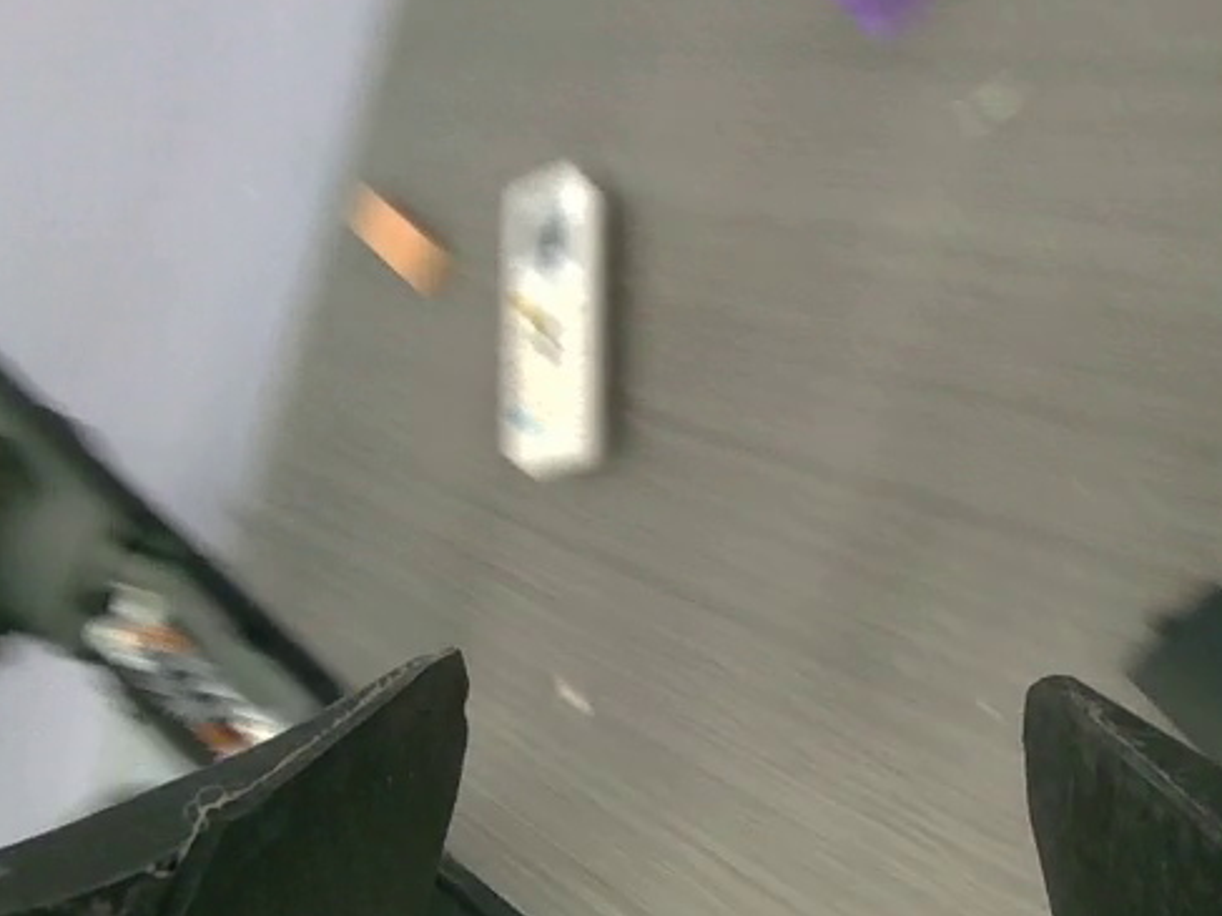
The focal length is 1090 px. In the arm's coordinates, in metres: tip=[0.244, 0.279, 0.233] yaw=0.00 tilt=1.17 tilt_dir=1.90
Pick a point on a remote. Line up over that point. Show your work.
Remote: pixel (553, 337)
Where the gripper would land: (1201, 728)
Offset right in the image ≈ -0.257 m
Offset up in the image ≈ 0.175 m
Image right, in the arm's axes = (cos(yaw), sin(yaw)) = (cos(0.00), sin(0.00)) = (1.000, 0.000)
Image up, in the arm's axes = (-sin(yaw), cos(yaw)) = (0.000, 1.000)
Move = offset right × image right + offset up × image up = -0.257 × (1.000, 0.000) + 0.175 × (0.000, 1.000) = (-0.257, 0.175) m
Target = tip + move = (0.244, 0.279) + (-0.257, 0.175) = (-0.013, 0.454) m
Distance to move = √((-0.257)² + 0.175²) = 0.311 m
Already lined up (within 0.02 m)? 0.311 ≥ 0.02, so no
